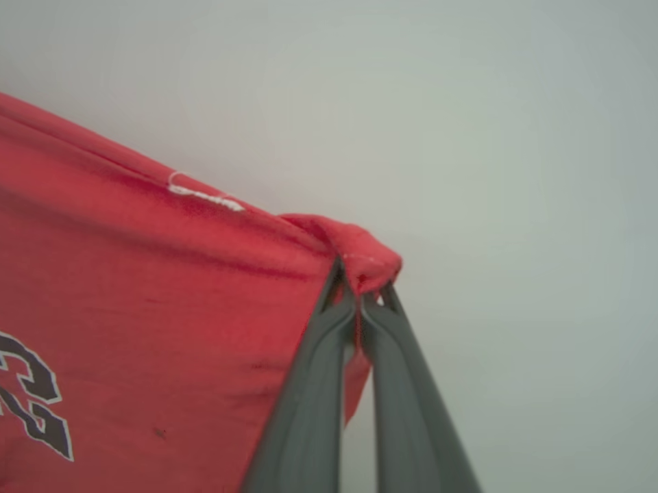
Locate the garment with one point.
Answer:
[123, 309]

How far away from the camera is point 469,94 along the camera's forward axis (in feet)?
0.71

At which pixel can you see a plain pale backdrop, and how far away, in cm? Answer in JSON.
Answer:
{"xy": [602, 137], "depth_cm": 20.6}

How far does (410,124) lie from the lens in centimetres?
22.8

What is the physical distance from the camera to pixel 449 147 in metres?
0.23

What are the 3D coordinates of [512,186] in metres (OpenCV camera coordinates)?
(0.124, -0.041, 0.217)

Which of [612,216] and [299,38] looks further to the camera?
[299,38]

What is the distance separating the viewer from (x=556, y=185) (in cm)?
20.7

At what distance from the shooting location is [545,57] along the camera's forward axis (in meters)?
0.21

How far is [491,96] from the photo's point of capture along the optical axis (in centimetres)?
21.6

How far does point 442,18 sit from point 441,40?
1.4 cm

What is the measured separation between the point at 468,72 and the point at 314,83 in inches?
4.20

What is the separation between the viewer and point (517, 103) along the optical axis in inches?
8.39

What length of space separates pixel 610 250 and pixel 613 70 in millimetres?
127

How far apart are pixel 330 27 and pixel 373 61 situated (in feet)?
0.13

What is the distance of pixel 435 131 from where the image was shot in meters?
0.23

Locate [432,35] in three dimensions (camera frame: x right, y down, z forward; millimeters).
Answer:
(71, -146, 223)
